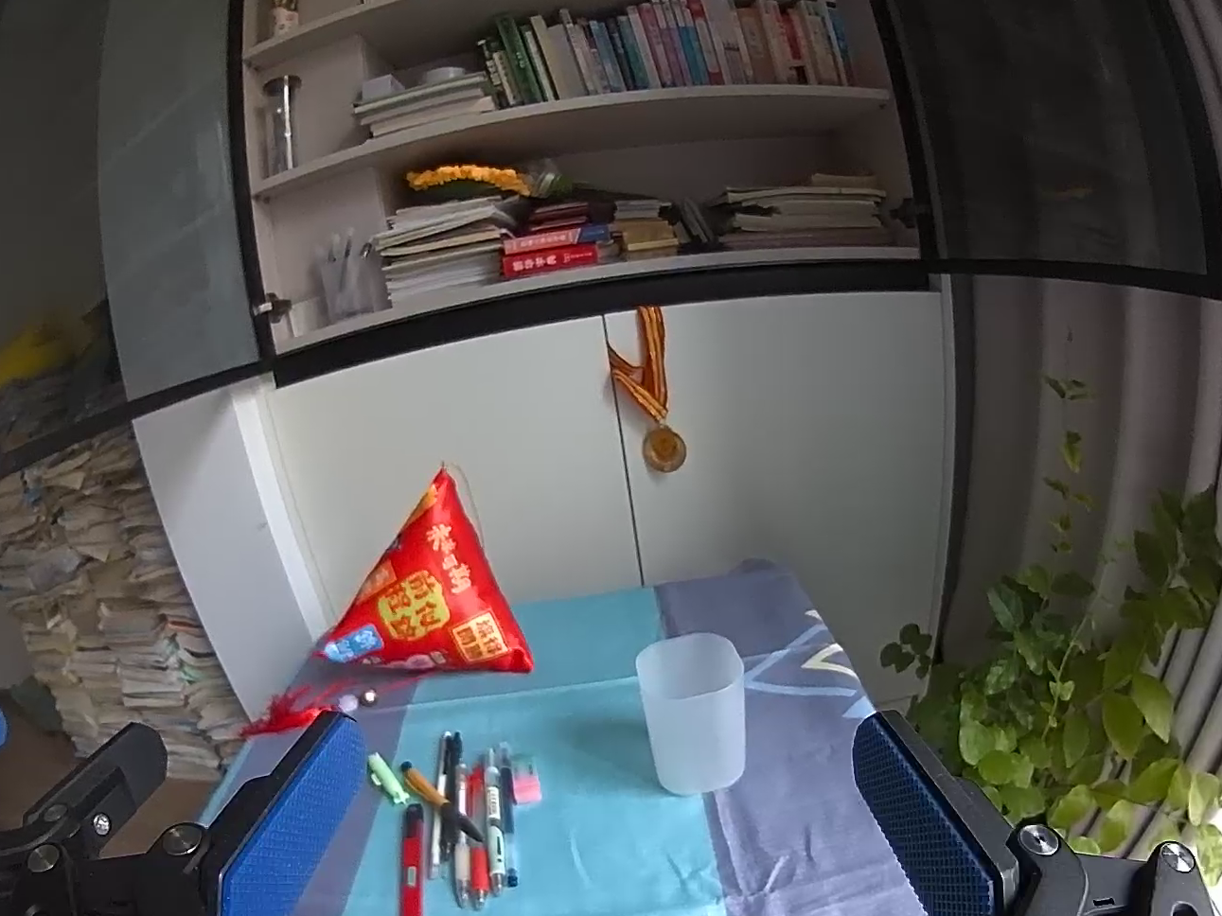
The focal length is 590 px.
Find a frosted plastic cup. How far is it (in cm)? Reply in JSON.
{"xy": [687, 677], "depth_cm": 41.4}
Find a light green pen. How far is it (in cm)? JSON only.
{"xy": [381, 775], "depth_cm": 42.4}
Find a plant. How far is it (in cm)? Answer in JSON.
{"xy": [1060, 724], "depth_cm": 48.1}
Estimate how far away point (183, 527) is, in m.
0.769
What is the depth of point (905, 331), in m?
0.754
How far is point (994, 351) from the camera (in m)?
0.738
